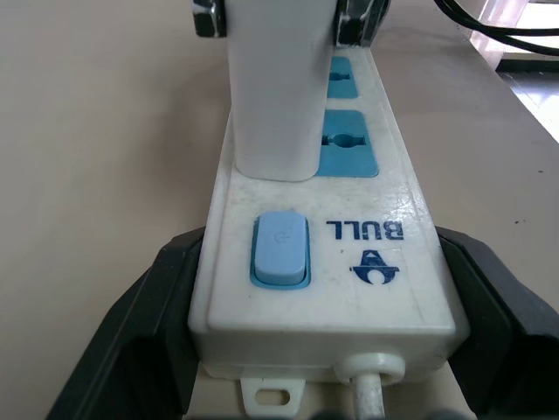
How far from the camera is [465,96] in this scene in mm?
183

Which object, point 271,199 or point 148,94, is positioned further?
point 148,94

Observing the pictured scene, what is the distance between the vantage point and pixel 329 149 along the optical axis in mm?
106

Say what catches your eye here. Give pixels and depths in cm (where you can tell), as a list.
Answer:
- blue switch [279,249]: 7.6 cm
- white charger [278,83]: 7.3 cm
- thin white cord [369,390]

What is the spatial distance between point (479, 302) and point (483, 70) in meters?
0.189

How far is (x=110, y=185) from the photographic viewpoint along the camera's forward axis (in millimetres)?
130

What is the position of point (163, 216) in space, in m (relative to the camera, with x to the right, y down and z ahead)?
(-0.040, 0.002, 0.120)

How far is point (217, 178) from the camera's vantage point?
0.324ft

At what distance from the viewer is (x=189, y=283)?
0.074 m

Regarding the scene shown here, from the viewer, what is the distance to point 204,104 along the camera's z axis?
0.553 feet

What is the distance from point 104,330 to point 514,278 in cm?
7.9

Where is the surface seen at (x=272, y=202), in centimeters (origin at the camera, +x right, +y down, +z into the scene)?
(-0.2, -0.2, 9.0)

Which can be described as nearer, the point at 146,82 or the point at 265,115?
the point at 265,115

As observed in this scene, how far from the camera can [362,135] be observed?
0.363 ft

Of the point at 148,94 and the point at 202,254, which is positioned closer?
the point at 202,254

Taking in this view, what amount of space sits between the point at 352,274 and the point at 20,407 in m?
0.085

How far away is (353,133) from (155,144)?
0.085 meters

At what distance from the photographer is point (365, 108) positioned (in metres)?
0.124
